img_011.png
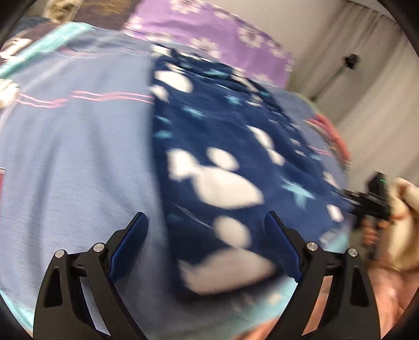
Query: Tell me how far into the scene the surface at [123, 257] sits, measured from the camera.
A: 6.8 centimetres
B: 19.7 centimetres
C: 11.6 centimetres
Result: A
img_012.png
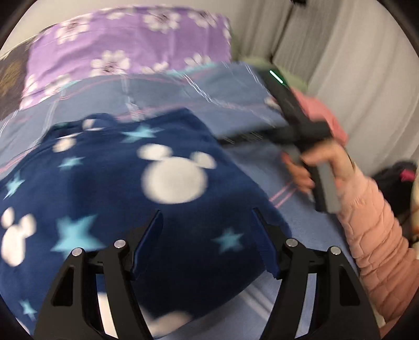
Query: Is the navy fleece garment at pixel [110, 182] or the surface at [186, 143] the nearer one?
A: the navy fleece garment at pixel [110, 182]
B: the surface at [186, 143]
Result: A
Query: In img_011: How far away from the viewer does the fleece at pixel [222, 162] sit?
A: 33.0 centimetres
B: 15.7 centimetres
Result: B
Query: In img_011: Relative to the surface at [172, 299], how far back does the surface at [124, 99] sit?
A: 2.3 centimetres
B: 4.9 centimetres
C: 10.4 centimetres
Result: C
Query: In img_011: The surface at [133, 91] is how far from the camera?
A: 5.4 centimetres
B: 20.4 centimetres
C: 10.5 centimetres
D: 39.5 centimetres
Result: B
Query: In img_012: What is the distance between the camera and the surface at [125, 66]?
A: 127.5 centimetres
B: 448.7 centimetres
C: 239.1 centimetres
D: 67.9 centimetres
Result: D
